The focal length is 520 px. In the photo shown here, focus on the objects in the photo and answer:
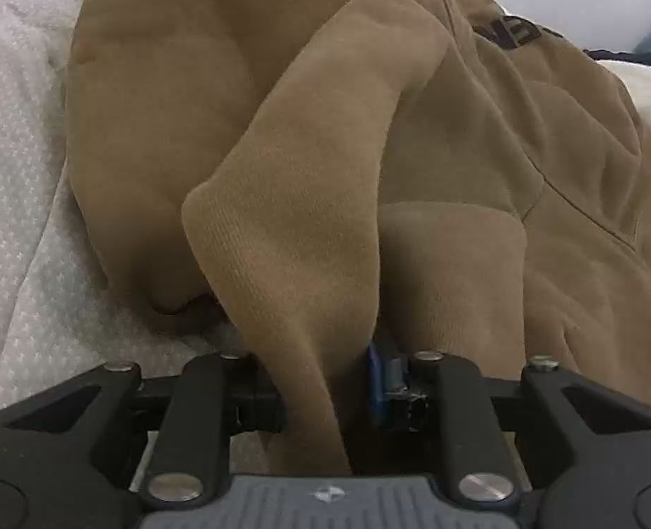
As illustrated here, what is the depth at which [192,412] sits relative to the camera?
0.08m

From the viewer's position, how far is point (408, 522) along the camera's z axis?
6.0 cm

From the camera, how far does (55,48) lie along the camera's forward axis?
0.27 m

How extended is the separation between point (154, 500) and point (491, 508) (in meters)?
0.04

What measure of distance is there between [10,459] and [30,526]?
0.049 feet

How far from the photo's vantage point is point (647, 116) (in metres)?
0.60

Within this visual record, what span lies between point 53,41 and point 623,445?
0.34m

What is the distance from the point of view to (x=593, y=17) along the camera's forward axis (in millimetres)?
2147

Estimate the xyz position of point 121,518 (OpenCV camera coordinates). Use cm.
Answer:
(-2.5, 3.2, 5.6)

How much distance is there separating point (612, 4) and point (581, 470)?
274.5cm

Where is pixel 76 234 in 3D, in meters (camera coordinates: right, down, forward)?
(-0.110, -0.011, 0.215)

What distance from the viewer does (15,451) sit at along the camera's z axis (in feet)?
0.21

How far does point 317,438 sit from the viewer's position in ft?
0.37

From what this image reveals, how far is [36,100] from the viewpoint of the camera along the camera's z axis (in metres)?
0.25

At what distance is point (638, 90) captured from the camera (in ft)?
1.99

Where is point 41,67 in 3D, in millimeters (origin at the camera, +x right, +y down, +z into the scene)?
(-168, -111, 260)
